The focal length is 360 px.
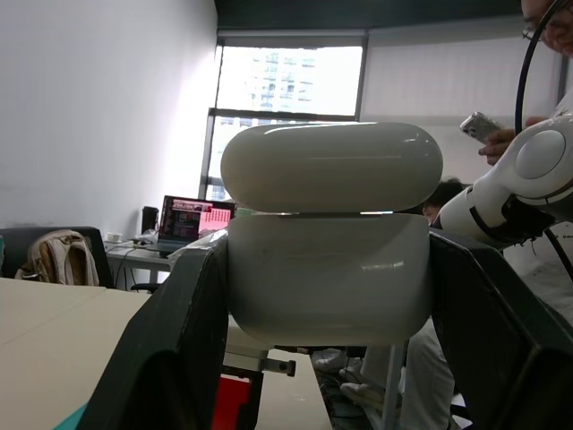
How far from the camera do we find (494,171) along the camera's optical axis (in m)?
0.30

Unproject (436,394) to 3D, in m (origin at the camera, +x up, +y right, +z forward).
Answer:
(-0.558, 0.479, 1.106)

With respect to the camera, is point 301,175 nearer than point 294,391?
Yes

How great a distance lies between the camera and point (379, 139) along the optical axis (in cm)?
8.0

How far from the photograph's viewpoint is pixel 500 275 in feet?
0.22

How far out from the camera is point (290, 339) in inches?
3.39

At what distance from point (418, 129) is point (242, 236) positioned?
0.163 feet

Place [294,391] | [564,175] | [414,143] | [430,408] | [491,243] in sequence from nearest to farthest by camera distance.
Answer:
[414,143] < [564,175] < [491,243] < [294,391] < [430,408]

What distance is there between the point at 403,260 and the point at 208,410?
2.13 inches

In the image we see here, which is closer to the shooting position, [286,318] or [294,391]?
[286,318]

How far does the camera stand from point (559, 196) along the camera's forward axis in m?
0.25

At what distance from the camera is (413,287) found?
83 millimetres

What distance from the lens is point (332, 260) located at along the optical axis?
0.08m

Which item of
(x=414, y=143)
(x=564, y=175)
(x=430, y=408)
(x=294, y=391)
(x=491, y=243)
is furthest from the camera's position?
(x=430, y=408)

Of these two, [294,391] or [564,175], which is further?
[294,391]

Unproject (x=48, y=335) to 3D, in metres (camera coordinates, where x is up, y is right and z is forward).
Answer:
(-0.178, -0.359, 0.532)

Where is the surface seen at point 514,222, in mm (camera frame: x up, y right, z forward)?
(-3, 198, 301)

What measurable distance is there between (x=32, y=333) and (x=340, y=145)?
62.7 cm

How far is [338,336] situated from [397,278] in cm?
1.9

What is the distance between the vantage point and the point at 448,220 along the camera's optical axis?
363mm

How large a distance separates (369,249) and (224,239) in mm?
38

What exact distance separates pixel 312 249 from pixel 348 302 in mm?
15

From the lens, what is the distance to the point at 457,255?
3.04 inches
